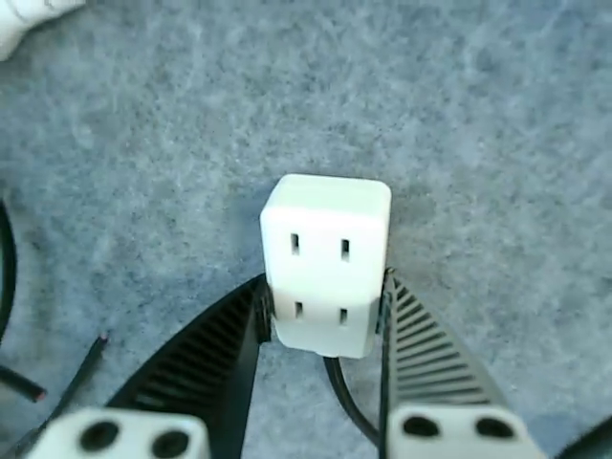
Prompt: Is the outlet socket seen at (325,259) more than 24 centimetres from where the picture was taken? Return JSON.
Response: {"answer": false}

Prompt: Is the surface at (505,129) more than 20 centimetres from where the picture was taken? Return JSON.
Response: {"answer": false}

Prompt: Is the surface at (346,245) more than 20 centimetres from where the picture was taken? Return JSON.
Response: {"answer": false}

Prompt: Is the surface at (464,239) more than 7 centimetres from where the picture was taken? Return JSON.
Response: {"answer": true}

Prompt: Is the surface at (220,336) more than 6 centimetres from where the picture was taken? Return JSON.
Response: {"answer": true}

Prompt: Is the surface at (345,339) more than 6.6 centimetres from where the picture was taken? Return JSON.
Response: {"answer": true}

